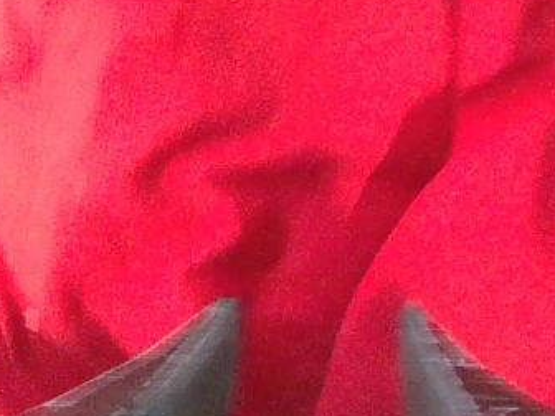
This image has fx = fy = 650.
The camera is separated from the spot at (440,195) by 170 mm.
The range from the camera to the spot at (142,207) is 178 mm.
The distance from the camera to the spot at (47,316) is 178 mm.
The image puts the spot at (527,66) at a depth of 167 mm.
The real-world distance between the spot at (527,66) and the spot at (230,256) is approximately 95 mm.
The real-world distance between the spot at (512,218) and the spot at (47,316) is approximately 127 mm.
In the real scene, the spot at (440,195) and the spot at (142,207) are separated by 79 mm, point to point.
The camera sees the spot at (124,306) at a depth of 184 mm.
